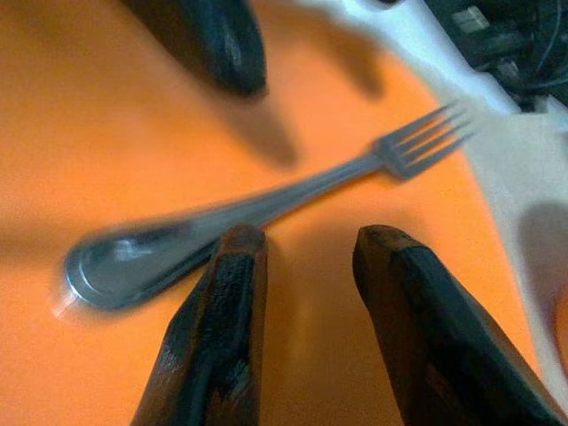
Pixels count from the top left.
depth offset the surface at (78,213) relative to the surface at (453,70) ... -22.0 cm.
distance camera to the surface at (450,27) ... 31.8 cm.
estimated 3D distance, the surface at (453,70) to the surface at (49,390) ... 35.1 cm.
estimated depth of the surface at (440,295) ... 6.4 cm.
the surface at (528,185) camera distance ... 23.9 cm.
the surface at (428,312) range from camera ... 6.3 cm.
